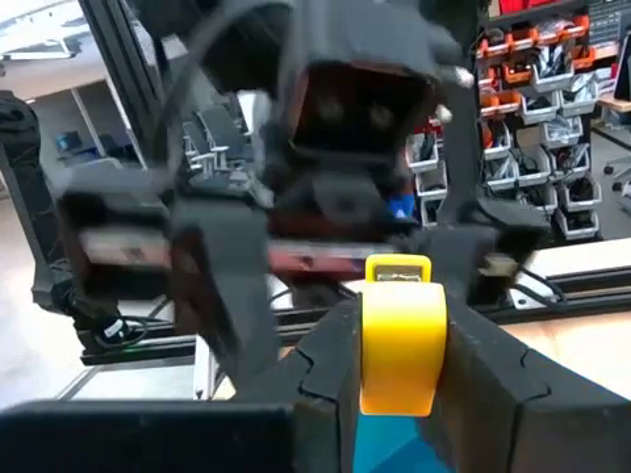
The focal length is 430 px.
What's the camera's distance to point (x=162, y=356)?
Approximately 67.5 centimetres.

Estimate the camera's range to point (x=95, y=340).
About 69.6 centimetres from the camera.

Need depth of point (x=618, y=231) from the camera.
I'd estimate 205.7 centimetres.

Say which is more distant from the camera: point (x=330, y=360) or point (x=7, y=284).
The farther one is point (x=7, y=284).

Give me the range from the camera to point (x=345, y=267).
About 16.7 centimetres from the camera.

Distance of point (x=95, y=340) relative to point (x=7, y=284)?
It comes to 381.2 centimetres.

